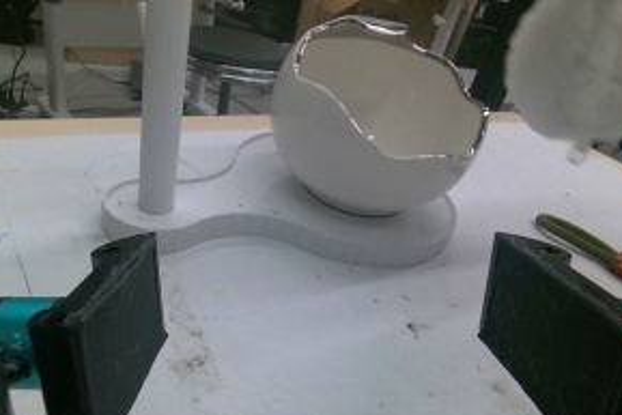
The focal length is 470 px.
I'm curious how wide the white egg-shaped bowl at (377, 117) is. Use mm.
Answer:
126 millimetres or so.
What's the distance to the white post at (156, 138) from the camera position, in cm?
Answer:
24.1 centimetres or so.
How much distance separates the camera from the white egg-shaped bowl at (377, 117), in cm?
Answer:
The depth is 35.0 centimetres.
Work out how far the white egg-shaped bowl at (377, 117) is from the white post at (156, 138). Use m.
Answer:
Somewhere around 0.181 metres.
